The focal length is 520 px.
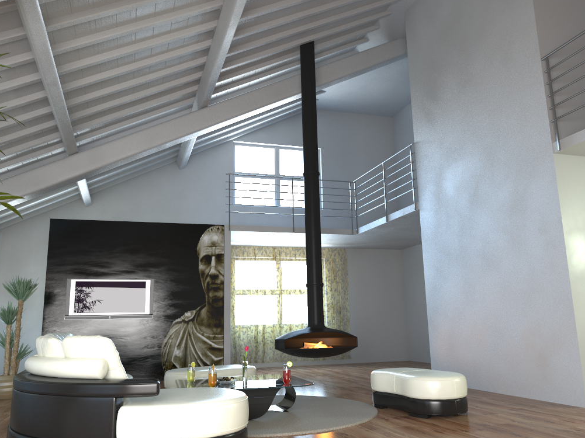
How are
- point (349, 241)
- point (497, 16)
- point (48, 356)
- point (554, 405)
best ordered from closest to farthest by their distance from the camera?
point (48, 356), point (554, 405), point (497, 16), point (349, 241)

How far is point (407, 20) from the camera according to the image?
837cm

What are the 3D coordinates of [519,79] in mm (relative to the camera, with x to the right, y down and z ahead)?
(2569, -1575, 5856)

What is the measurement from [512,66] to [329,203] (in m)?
6.19

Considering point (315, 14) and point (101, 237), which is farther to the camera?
point (101, 237)

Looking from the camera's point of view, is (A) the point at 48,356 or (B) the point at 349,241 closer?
(A) the point at 48,356

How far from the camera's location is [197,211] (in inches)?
426

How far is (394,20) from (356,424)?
6765mm

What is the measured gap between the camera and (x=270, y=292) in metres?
15.9

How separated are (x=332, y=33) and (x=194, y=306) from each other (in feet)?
16.3

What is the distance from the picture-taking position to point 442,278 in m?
7.14

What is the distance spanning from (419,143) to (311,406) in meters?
4.38

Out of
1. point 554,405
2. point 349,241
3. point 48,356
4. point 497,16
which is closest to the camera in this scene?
point 48,356

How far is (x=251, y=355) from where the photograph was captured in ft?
47.6

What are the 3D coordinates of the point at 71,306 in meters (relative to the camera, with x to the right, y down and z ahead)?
(-3.48, 1.39, 8.16)

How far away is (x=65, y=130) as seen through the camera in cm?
630

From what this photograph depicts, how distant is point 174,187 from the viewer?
35.3 feet

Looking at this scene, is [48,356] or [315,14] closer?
[48,356]

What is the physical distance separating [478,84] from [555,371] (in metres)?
3.52

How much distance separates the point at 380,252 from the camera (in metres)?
11.9

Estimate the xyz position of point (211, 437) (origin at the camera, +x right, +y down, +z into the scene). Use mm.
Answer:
(-488, 1320, 3137)

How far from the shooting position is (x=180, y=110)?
27.2 feet

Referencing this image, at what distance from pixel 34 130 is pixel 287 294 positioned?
10.9m
